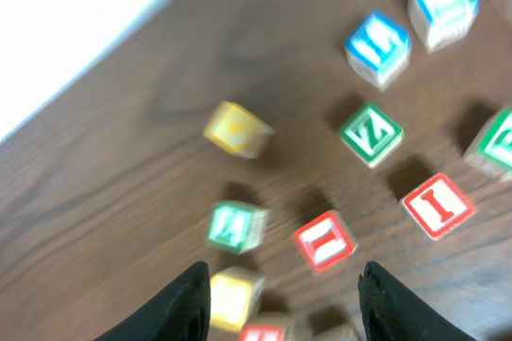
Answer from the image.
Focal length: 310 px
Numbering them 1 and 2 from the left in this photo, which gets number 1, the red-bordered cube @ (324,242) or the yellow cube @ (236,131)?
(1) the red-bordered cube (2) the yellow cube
(2) the yellow cube
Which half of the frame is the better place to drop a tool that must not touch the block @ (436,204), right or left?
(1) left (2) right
(1) left
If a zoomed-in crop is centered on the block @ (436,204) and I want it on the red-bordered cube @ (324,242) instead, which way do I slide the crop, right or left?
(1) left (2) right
(1) left
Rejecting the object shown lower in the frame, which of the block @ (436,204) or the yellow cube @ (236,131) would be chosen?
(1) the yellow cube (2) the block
(1) the yellow cube
